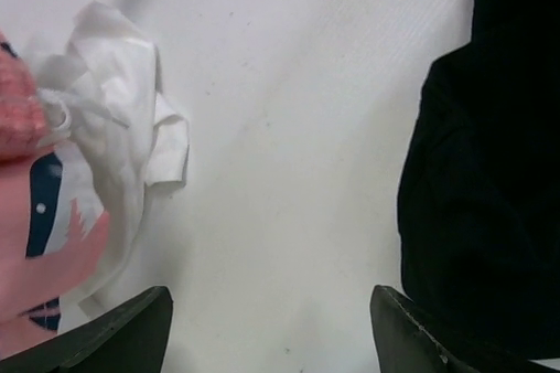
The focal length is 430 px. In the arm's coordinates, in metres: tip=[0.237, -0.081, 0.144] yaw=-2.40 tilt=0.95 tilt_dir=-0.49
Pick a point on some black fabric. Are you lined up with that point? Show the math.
Black fabric: pixel (516, 198)
Spot straight below the gripper: (373, 269)
Gap right in the picture ≈ 0.084 m
Gap up in the picture ≈ 0.041 m
Picture right, in the arm's axes = (cos(yaw), sin(yaw)) = (cos(-2.40), sin(-2.40)) = (-0.737, -0.675)
Picture up, in the arm's axes = (-sin(yaw), cos(yaw)) = (0.675, -0.737)
Move = gap right * picture right + gap up * picture up = 0.084 * (-0.737, -0.675) + 0.041 * (0.675, -0.737) = (-0.034, -0.087) m
New position = tip + move = (0.237, -0.081) + (-0.034, -0.087) = (0.203, -0.168) m
Distance to move = sqrt((-0.034)^2 + (-0.087)^2) = 0.093 m
Lined up (within 0.02 m)? 0.093 >= 0.02, so no
